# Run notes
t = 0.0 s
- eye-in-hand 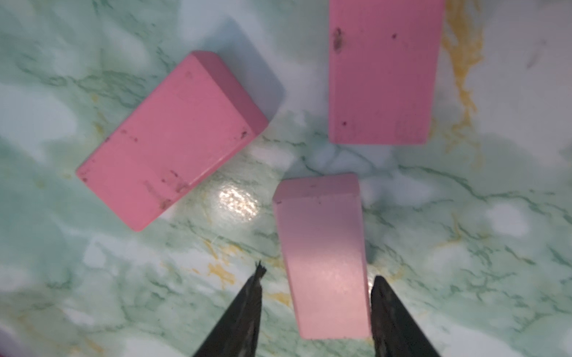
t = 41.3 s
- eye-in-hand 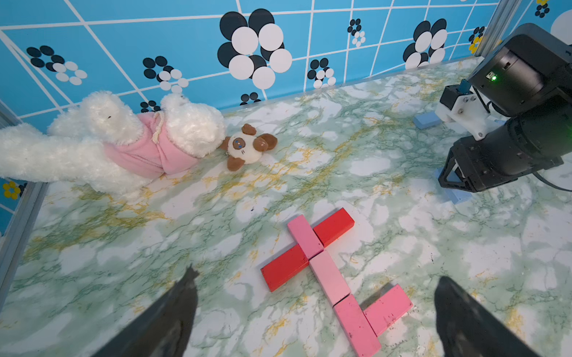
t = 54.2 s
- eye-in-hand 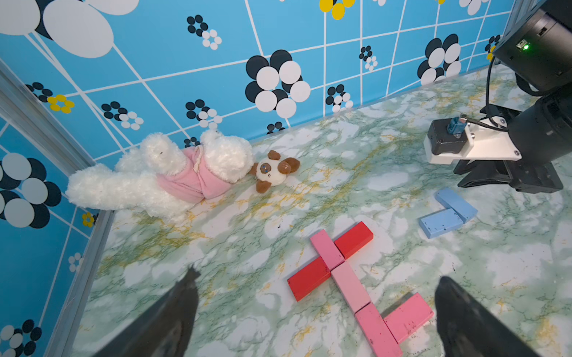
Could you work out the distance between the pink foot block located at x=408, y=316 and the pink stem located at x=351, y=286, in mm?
79 millimetres.
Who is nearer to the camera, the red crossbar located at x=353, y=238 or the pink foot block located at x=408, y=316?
The pink foot block.
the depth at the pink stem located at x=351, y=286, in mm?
362 millimetres.
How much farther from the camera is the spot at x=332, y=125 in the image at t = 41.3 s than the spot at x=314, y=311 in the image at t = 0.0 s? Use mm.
438 millimetres.
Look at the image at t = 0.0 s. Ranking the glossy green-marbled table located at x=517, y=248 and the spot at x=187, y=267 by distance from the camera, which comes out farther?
The spot at x=187, y=267.
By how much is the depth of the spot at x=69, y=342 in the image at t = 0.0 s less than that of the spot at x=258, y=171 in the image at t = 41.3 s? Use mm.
317 millimetres.
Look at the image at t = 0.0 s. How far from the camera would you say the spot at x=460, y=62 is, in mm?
68 millimetres.
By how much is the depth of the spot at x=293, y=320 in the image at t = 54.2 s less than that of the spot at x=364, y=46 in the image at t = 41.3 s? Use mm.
236 millimetres.
